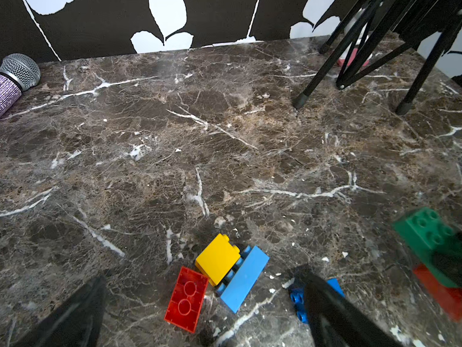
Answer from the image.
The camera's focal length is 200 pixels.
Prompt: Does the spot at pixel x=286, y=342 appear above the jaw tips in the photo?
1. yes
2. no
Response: 2

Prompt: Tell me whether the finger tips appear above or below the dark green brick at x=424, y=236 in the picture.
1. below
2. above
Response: 1

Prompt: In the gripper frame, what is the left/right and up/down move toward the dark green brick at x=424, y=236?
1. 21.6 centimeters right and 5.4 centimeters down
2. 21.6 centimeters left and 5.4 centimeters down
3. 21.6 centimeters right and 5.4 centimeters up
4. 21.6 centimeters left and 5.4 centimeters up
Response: 1

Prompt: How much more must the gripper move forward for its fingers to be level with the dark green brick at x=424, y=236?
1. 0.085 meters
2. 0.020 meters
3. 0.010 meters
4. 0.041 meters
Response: 1

